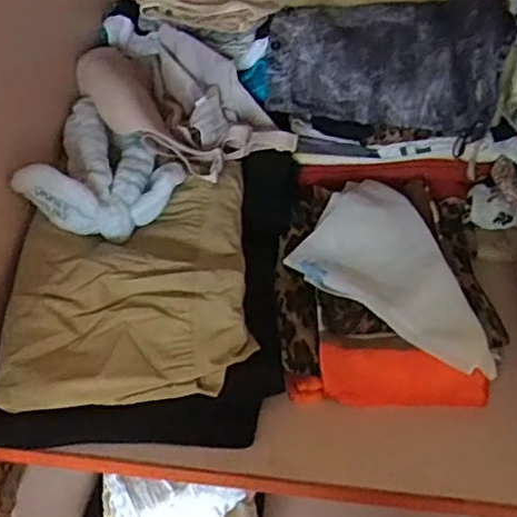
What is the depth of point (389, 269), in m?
0.68
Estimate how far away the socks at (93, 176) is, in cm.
67.3
